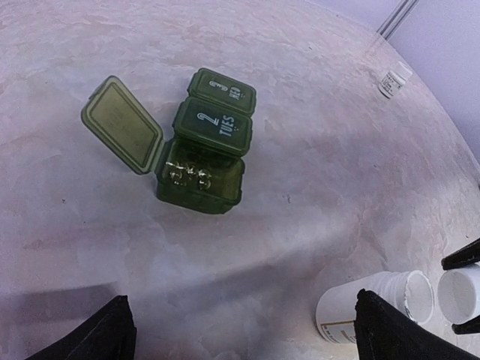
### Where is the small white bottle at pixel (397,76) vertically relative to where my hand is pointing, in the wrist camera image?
up: 8.3 cm

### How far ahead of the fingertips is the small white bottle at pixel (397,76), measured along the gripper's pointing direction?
26.2 cm

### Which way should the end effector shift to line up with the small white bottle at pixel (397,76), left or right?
right

